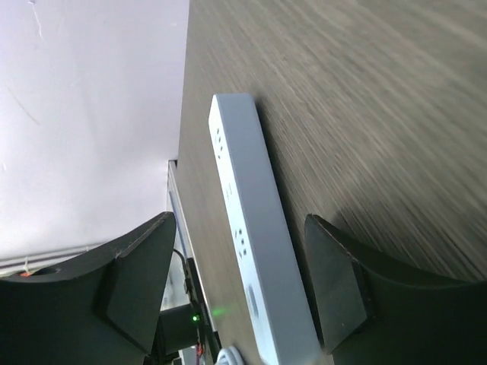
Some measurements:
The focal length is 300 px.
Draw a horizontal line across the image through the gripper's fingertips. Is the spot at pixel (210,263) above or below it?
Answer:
below
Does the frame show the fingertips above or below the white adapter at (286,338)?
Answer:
above
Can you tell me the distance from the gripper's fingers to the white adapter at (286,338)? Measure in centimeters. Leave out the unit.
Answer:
7.2
